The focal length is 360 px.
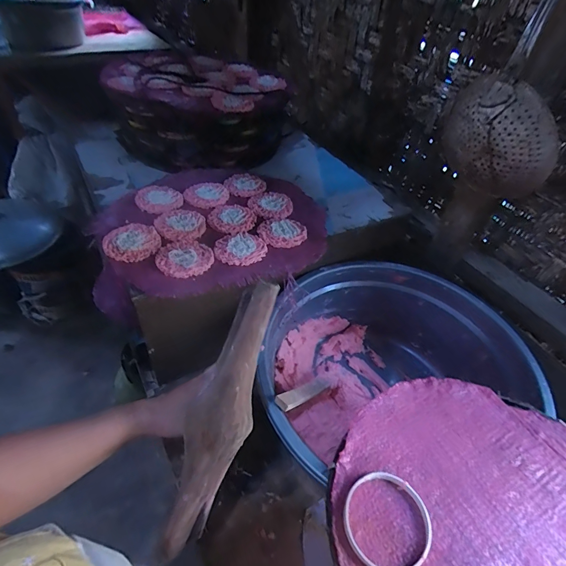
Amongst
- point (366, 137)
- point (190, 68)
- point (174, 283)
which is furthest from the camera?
point (366, 137)

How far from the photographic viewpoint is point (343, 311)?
2.428 feet

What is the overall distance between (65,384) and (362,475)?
1.427 meters

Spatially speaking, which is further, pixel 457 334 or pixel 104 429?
pixel 457 334

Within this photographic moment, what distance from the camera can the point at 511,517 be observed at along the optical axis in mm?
382

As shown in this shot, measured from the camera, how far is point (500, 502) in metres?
0.392

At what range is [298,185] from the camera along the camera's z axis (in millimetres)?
738

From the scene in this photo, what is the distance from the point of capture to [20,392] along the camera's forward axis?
1.470 meters

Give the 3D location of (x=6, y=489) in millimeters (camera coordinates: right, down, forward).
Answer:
(-256, 191, 332)

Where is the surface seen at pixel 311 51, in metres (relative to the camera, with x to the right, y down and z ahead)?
(0.081, -0.664, 1.027)

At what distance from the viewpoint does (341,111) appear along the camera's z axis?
1037 mm

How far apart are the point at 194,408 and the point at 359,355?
43.2 centimetres

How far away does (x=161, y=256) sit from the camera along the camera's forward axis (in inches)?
20.67

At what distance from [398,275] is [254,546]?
488mm

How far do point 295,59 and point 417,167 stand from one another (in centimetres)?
61.8

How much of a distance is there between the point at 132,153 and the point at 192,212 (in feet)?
0.776

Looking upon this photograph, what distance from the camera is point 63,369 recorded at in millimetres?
1536

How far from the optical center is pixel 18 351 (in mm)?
1521

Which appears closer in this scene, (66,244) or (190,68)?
(190,68)

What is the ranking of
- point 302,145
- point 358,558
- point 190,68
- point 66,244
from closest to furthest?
point 358,558 < point 190,68 < point 302,145 < point 66,244

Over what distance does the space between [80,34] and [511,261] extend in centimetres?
182.4

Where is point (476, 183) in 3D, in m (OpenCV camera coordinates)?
(0.315, -0.161, 0.583)

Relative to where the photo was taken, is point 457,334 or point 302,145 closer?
point 457,334
